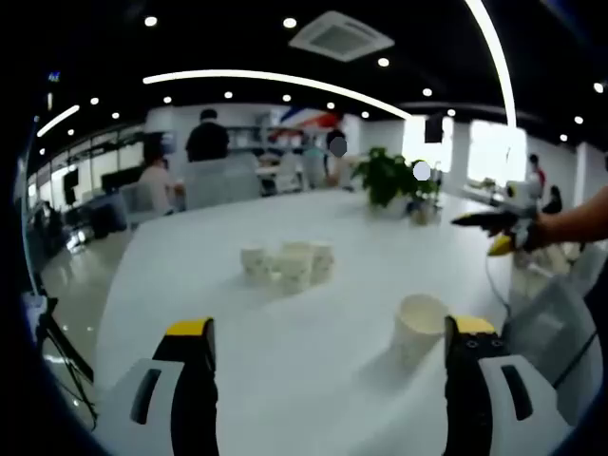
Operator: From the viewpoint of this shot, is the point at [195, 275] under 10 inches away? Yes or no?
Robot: No.
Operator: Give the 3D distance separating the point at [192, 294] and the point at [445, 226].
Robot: Around 36.9 inches.
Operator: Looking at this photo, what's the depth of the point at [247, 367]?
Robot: Around 8.5 inches.
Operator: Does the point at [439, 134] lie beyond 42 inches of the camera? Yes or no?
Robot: Yes.
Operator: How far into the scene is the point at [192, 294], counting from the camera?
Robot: Around 13.3 inches.
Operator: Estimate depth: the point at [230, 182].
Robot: Around 40.7 inches.
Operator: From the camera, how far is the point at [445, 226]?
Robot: Around 31.1 inches.
